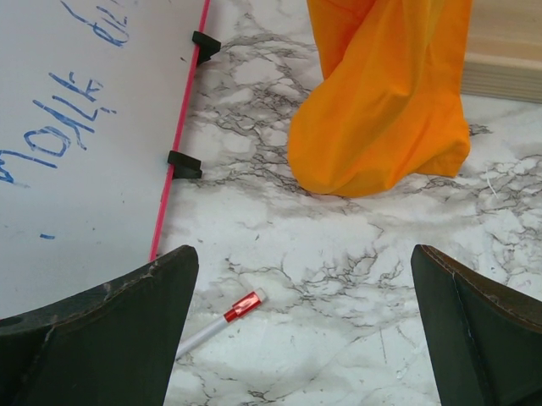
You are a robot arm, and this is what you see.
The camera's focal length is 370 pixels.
Q1. If this photo were flipped top-to-bottom, on which side of centre would the orange cloth at (379, 126) be: right or left?
A1. right

Q2. Pulling the orange cloth at (379, 126) toward the side edge of the photo it's closest to: right or left?
A2. right

